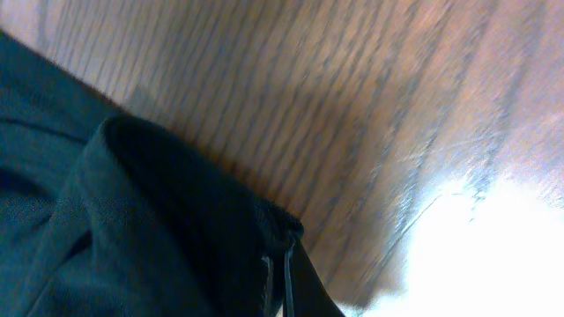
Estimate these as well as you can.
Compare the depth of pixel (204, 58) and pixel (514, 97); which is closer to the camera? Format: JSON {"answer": "pixel (514, 97)"}
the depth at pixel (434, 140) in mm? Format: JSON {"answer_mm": 84}
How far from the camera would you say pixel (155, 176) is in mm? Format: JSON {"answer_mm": 102}
